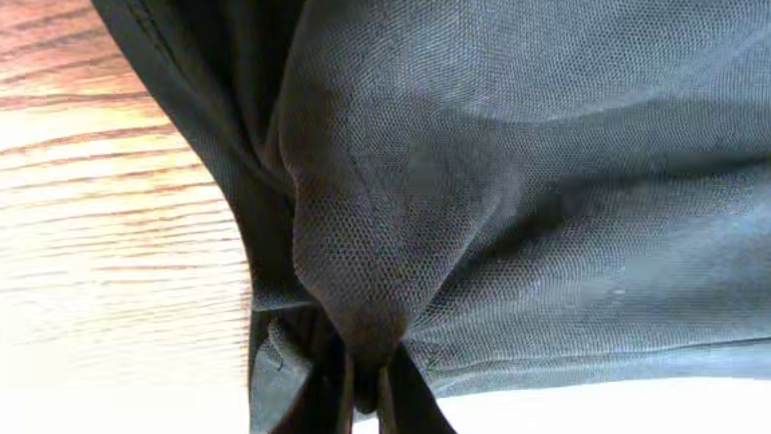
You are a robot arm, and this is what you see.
Question: Tell me whether the hand should shift up or down, as the wrist camera sees it, to point at the black cloth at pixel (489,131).
Answer: Up

Question: Does the black cloth appear on the left or right relative to the tool tip?
Answer: Right

Question: Would a 3 centimetres advance of the TCP along its approach vector fall short of the black cloth?
Answer: Yes

